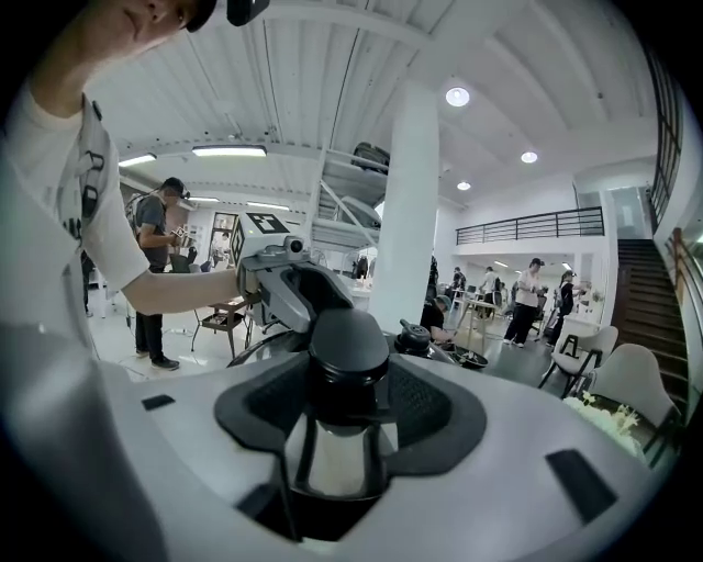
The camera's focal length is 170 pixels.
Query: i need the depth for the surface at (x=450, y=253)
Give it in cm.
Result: Roughly 651.8 cm from the viewpoint.
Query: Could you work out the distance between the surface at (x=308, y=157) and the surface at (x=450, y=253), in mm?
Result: About 6651 mm, straight-line.
